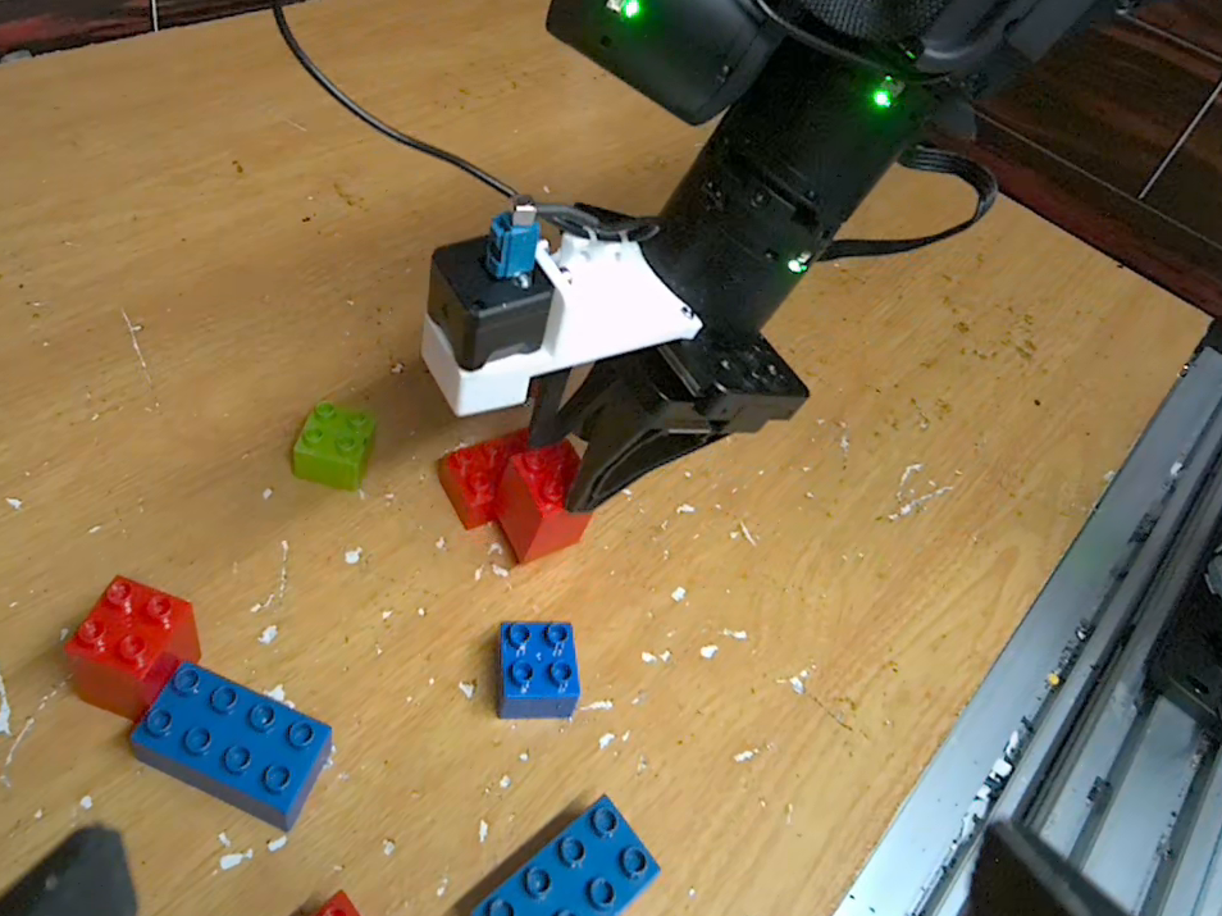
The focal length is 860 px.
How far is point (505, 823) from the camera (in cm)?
32.7
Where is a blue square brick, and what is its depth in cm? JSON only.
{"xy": [537, 670], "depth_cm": 34.9}
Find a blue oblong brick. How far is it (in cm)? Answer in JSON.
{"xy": [561, 894], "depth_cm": 29.7}
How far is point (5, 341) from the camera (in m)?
0.438
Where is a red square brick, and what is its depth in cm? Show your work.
Location: (131, 643)
Edge pixels: (87, 616), (169, 675)
Size in pixels = √((169 − 87)² + (675 − 616)²) = 101 px
Real size ≈ 3.6 cm
Distance from the camera = focal length × real size ÷ size in pixels = 860 × 3.6 ÷ 101 = 30.7 cm
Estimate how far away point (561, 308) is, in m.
0.269
